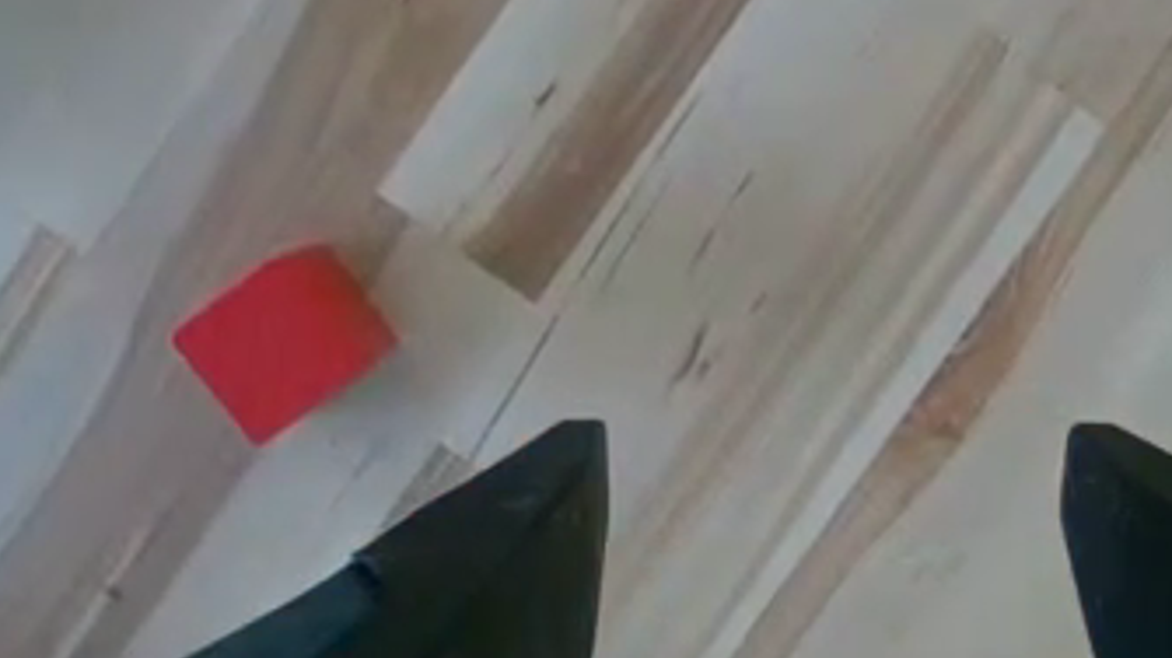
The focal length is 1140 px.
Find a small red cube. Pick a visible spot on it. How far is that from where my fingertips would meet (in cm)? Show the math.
Where the fingertips would meet: at (857, 482), depth ≈ 11.0 cm
Small red cube: at (285, 334), depth ≈ 22.7 cm
Forward = object depth - fingertip depth = 22.7 - 11.0 = 11.7 cm
Right of the fingertips ≈ -10.4 cm
Down from the fingertips ≈ -0.9 cm
Straight-line distance = √(forward² + right² + down²) = √(11.7² + (-10.4)² + (-0.9)²) = 15.7 cm
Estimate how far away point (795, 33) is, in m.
0.259
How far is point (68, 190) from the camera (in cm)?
24.4
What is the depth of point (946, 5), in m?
0.263
